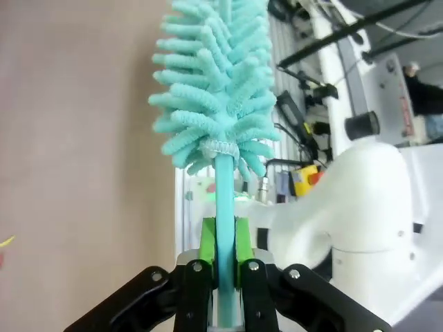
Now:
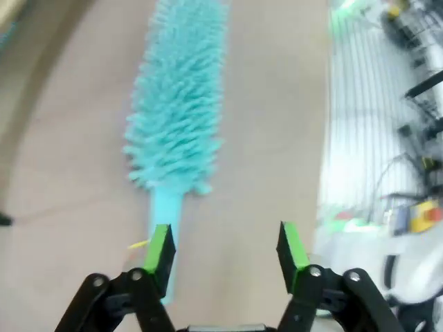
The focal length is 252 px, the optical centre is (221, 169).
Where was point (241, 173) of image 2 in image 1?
[90, 158]
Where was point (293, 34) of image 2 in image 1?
[152, 9]
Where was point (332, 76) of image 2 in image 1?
hidden
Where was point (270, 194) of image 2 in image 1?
[121, 175]
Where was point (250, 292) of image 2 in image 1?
[118, 275]
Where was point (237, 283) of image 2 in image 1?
[102, 268]
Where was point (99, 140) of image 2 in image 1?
out of view
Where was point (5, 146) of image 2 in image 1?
out of view
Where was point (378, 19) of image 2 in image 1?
out of view
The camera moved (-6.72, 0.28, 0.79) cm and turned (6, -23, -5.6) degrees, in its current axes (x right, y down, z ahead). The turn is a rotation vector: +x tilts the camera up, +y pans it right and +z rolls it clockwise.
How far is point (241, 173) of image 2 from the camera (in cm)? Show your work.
In image 1: (90, 158)
Lens distortion: too large to triangulate
Estimated depth ~ 33.2 cm
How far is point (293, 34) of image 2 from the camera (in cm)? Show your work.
In image 1: (152, 9)
Lens distortion: too large to triangulate
Estimated depth ~ 39.6 cm
